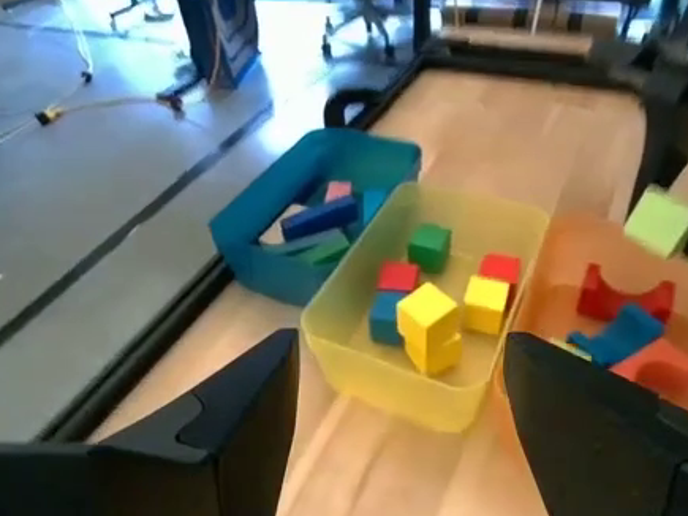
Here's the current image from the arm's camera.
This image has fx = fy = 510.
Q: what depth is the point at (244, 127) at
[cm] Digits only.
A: 252.5
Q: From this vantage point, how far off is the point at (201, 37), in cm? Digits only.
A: 287.7
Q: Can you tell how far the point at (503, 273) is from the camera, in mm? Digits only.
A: 399
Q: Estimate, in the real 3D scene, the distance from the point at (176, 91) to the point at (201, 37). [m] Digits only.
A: 0.330
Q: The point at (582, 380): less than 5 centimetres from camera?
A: no
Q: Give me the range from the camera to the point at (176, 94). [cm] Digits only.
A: 286.3
